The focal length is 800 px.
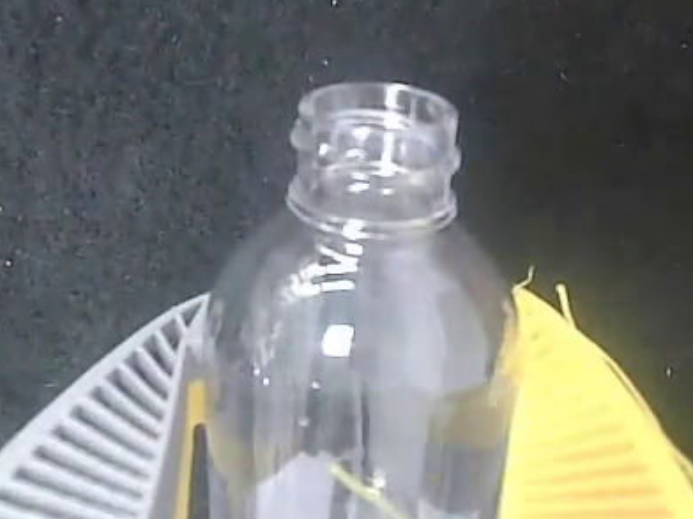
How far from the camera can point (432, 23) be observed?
166mm

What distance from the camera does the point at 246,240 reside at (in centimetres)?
17.9

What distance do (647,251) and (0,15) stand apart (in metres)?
0.148

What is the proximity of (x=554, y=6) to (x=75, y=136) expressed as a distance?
105mm

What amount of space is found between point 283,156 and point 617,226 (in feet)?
0.246

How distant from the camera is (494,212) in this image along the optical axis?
0.177m

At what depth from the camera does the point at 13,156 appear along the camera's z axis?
0.567 ft

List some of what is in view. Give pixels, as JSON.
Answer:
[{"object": "bottle", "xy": [373, 237]}]

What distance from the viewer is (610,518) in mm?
89

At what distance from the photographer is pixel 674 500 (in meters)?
0.090

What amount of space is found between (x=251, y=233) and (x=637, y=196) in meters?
0.085

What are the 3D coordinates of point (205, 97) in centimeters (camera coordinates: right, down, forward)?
(-3.0, -3.5, 17.0)

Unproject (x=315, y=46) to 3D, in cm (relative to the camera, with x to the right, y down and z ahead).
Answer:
(-0.7, -4.5, 16.7)

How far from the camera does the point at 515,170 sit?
0.174m

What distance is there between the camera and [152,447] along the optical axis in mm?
96
